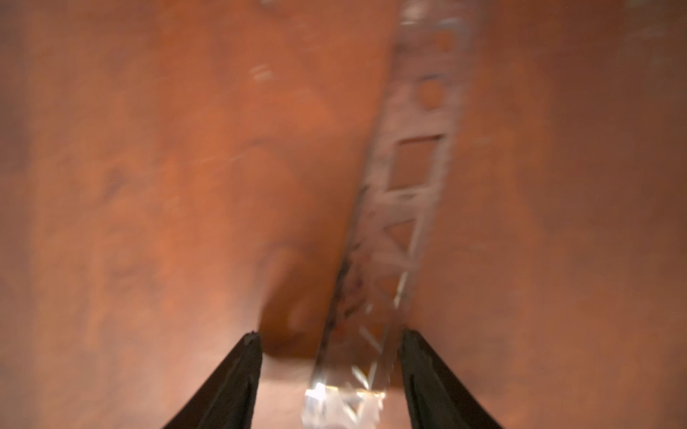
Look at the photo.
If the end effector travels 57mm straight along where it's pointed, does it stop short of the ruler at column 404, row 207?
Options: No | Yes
No
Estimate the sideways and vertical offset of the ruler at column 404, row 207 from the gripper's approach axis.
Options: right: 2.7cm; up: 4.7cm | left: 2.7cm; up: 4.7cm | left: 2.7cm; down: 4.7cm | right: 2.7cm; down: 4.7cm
right: 2.7cm; up: 4.7cm
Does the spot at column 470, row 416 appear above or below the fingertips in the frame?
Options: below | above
below
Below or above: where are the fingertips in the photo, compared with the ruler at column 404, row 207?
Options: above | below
below
